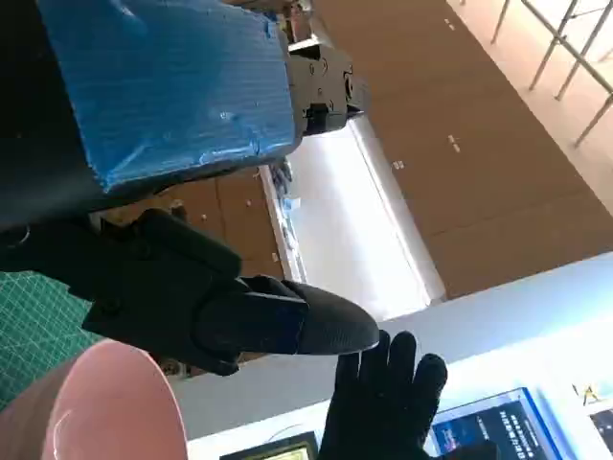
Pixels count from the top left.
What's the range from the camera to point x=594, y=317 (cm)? approx. 96.2 cm
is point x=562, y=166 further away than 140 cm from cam yes
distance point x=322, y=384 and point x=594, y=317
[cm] approx. 72.6 cm
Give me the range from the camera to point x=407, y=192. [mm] approx. 2047 mm
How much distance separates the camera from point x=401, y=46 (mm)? approx. 2462 mm
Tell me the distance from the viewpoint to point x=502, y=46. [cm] approx. 269.0 cm
